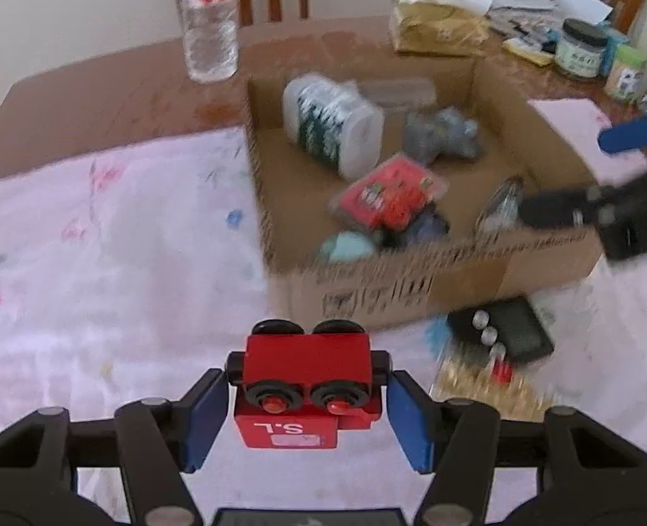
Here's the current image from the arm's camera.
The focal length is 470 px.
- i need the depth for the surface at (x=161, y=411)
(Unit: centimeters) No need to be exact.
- Looks like 10 centimeters.
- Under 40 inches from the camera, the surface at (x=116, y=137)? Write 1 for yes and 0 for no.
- 1
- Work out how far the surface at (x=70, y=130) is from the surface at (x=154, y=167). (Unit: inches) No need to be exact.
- 6 inches
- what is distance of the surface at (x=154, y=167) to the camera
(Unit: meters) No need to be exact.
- Roughly 0.42 meters.
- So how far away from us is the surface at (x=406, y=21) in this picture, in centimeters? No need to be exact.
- Somewhere near 57 centimeters.
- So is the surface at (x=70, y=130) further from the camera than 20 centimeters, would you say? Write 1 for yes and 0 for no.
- 1
